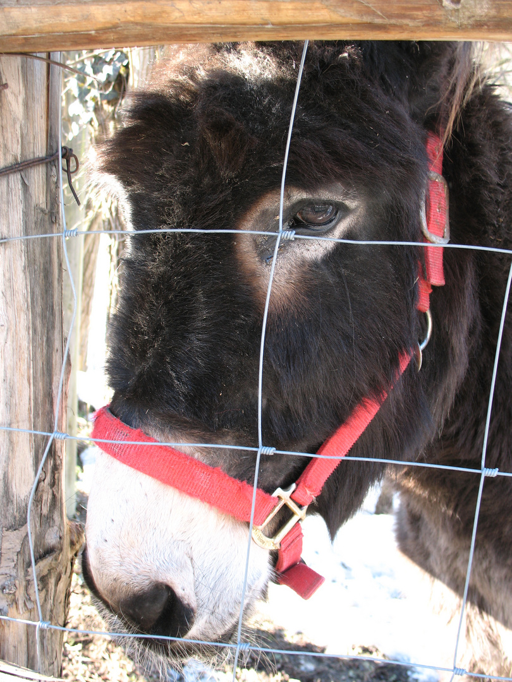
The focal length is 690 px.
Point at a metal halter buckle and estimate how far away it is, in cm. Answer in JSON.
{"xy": [424, 213], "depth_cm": 52.0}
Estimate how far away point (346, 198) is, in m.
0.485
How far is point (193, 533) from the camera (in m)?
0.483
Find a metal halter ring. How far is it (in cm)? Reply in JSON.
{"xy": [425, 340], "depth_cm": 54.4}
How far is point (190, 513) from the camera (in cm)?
48.3
